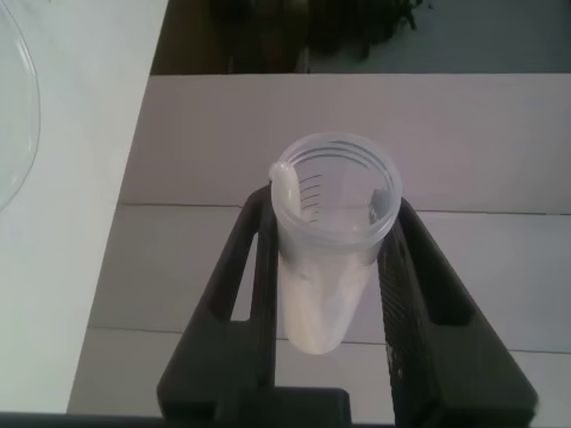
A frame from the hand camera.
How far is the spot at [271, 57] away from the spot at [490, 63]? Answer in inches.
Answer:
Approximately 69.0 in.
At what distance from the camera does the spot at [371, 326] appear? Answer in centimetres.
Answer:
I'd estimate 103.7 cm.
